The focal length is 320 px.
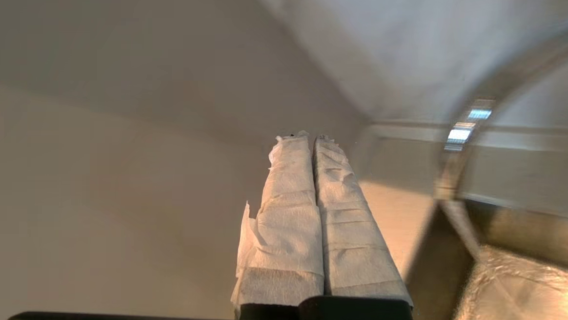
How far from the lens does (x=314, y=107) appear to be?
21.73 inches

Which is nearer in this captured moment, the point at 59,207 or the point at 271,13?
the point at 59,207

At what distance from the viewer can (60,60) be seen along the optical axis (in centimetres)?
34.3

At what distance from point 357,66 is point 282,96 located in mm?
128

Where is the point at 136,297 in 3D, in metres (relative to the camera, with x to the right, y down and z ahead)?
(-0.208, 0.195, 0.433)

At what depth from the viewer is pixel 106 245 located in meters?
0.397

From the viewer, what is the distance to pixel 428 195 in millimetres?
527

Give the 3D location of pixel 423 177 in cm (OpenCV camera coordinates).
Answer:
(24.4, 3.0, 54.7)

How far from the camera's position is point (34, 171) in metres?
0.343

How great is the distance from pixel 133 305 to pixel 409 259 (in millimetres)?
420

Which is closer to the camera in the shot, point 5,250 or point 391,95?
point 5,250

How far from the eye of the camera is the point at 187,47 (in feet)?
1.350

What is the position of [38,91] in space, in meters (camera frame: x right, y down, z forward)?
(-0.270, -0.076, 0.336)

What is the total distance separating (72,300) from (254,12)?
458mm

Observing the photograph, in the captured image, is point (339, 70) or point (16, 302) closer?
point (16, 302)

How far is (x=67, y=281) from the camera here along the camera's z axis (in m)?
0.378

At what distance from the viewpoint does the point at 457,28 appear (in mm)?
349

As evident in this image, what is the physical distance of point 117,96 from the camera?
37.5cm

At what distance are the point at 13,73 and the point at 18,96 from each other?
0.081 feet

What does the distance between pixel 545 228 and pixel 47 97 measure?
24.63 inches
